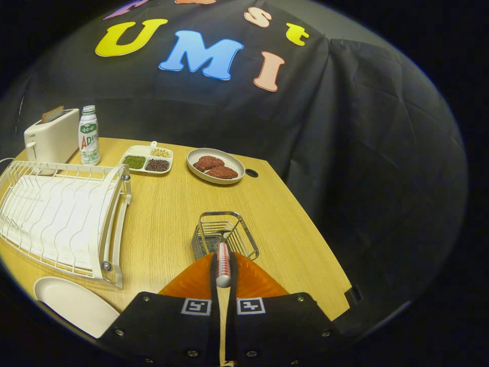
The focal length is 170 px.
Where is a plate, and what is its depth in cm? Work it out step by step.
Location: (196, 153)
Opposite edges: (187, 156), (243, 175)
Size in the image = √((243 − 187)² + (175 − 156)²) = 59 px
Physical size ≈ 20.8 cm
Depth = focal length × physical size / size in the image = 170 × 20.8 / 59 = 59.9 cm
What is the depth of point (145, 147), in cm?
52.1
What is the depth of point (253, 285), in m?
0.085
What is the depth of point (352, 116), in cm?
64.3
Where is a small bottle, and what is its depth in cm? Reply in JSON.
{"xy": [90, 159], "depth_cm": 34.0}
